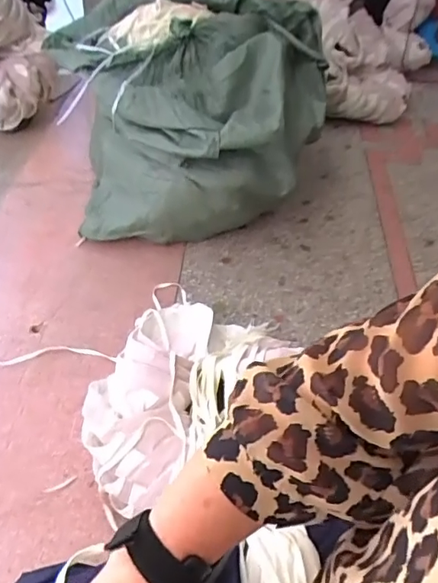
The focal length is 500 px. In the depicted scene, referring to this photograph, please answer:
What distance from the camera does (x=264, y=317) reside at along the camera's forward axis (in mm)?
1172

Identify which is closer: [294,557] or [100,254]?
[294,557]

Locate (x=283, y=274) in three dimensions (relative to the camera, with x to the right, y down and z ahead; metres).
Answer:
(0.164, -0.044, 1.283)

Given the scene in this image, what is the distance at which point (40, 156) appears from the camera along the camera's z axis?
143.9 cm

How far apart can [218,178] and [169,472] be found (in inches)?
25.46

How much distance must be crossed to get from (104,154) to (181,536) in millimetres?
1058

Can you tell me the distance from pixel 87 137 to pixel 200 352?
69.2cm

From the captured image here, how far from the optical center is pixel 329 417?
29.3cm

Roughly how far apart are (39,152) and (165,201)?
501mm

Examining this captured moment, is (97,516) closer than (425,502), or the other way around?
(425,502)

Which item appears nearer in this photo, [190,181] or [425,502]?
[425,502]

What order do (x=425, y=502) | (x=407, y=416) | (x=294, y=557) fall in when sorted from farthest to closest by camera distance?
(x=294, y=557), (x=407, y=416), (x=425, y=502)

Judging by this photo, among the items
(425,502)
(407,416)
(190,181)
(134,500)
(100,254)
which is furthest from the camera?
(100,254)

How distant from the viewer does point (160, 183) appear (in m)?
1.155

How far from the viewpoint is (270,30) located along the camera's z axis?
118.9 cm

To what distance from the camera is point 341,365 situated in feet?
0.967

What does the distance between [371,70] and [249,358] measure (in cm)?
149.2

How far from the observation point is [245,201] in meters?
1.215

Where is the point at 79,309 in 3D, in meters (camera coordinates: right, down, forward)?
(-0.314, 0.040, 1.133)

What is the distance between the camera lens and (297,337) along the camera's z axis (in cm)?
112.1

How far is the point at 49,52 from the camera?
121.3cm

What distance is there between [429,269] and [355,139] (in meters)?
0.663

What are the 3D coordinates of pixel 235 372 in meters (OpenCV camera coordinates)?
(0.029, 0.144, 0.899)
